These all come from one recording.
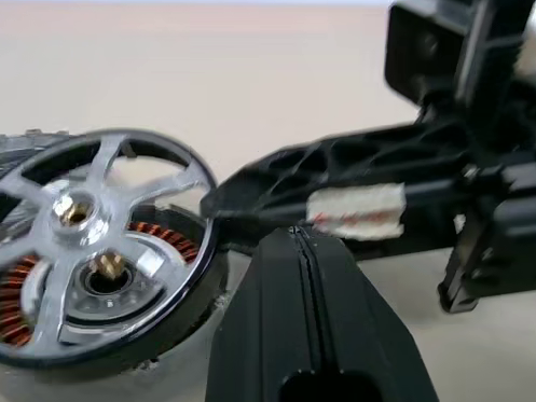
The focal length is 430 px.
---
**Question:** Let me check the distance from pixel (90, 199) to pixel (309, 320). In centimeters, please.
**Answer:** 11.2 centimetres.

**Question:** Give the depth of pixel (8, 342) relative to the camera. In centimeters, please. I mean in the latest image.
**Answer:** 13.1 centimetres.

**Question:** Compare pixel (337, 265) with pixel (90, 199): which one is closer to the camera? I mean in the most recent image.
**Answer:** Pixel (337, 265).

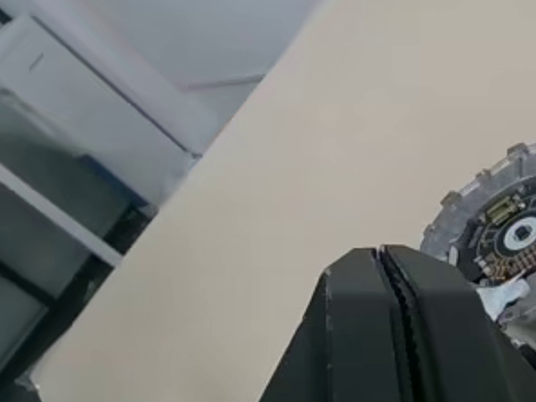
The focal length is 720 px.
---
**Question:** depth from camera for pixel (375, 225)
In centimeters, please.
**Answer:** 38.3 centimetres.

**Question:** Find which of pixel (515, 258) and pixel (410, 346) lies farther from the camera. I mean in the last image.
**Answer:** Pixel (515, 258).

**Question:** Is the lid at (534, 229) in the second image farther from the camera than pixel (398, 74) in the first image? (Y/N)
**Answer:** Y.

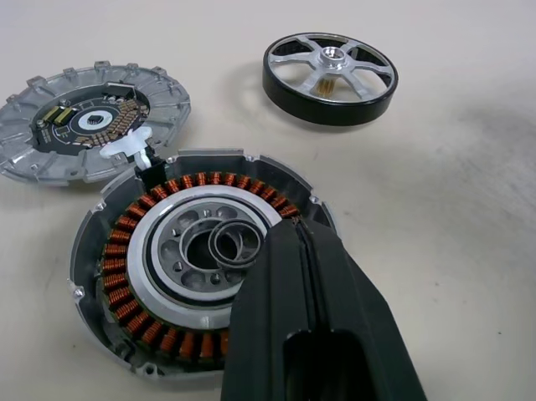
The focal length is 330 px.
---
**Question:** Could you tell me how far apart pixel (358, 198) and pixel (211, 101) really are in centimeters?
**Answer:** 11.3 centimetres.

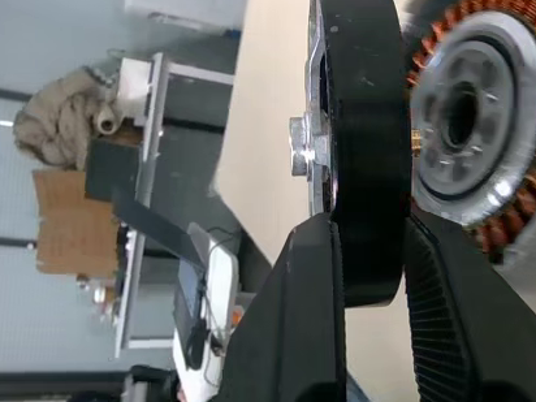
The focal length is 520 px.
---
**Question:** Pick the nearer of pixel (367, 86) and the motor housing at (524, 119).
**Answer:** Pixel (367, 86).

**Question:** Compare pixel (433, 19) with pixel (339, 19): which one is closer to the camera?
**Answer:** Pixel (339, 19).

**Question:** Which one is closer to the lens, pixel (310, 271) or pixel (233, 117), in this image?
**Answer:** Pixel (310, 271).

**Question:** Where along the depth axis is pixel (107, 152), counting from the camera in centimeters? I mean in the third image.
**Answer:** 13.7 centimetres.

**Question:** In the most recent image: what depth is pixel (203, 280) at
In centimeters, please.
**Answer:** 109.3 centimetres.

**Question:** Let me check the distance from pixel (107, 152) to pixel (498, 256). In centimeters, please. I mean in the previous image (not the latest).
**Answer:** 18.6 centimetres.

